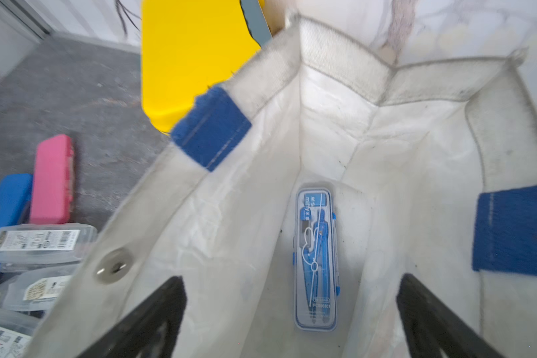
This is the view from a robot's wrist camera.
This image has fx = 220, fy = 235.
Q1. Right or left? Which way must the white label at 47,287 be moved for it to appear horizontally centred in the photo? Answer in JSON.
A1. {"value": "right"}

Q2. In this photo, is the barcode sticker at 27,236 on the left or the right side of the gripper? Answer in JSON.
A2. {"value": "left"}

